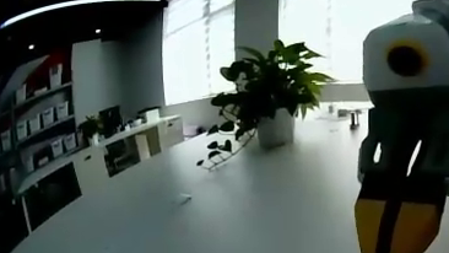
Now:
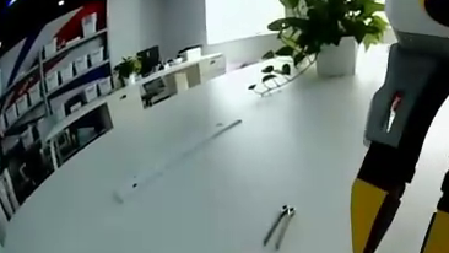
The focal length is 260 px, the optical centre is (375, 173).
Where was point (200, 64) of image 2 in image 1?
[159, 126]
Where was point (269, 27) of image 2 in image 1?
[212, 102]
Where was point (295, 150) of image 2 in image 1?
[232, 227]
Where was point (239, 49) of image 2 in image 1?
[195, 111]
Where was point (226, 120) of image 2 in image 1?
[178, 197]
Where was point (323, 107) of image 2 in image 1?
[259, 182]
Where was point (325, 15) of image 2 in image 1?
[262, 87]
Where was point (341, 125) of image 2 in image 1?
[272, 201]
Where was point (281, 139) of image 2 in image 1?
[222, 216]
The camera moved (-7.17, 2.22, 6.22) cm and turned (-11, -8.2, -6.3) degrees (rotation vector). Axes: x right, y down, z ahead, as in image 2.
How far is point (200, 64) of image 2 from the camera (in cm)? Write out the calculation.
Match in image 1: (159, 126)
Lens distortion: too large to triangulate
Estimated depth ~ 226.6 cm
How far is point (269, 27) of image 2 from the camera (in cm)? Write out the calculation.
Match in image 1: (212, 102)
Lens distortion: too large to triangulate
Estimated depth ~ 66.2 cm
